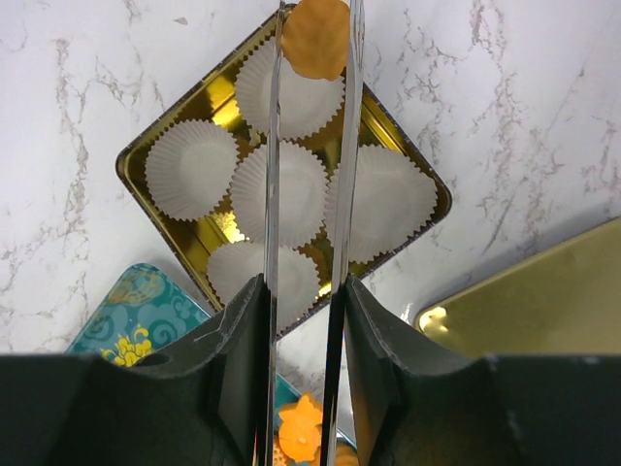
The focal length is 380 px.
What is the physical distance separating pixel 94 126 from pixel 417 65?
0.272 m

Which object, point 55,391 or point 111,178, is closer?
point 55,391

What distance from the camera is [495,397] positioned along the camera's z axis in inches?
1.24

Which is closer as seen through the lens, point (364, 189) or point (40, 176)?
point (364, 189)

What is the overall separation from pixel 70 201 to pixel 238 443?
1.112 ft

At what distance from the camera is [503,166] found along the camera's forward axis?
27.3 cm

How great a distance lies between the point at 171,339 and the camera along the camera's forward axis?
1.047 feet

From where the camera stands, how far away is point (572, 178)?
26.5cm

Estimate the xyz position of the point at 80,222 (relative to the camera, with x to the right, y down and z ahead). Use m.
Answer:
(-0.202, -0.010, 0.333)

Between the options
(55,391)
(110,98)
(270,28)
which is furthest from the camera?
(110,98)

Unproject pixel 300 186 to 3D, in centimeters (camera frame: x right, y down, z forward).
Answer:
(-0.6, -3.3, 26.6)

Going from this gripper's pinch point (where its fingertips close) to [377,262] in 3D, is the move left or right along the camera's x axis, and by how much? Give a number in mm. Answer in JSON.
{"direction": "right", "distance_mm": 47}

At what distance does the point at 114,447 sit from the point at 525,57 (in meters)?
0.323

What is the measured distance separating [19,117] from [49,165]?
0.169 ft

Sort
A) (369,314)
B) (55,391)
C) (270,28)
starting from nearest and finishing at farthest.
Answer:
1. (55,391)
2. (369,314)
3. (270,28)

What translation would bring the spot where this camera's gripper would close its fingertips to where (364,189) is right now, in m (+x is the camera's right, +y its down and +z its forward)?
(0.040, -0.051, 0.112)

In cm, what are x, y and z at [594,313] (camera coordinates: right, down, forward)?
(20.2, 5.6, 26.6)

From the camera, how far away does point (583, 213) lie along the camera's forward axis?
26.6 centimetres

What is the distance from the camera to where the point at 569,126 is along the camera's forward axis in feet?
0.867

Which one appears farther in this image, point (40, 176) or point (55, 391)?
point (40, 176)

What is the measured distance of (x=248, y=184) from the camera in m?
0.272

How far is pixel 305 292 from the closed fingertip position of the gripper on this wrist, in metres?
0.126

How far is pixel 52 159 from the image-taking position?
0.334 metres

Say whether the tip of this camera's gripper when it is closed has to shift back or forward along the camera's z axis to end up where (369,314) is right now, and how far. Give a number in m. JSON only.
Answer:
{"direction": "back", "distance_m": 0.046}

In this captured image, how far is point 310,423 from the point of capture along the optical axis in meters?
0.279

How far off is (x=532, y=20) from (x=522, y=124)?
0.237ft

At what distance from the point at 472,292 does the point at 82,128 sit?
0.348 metres
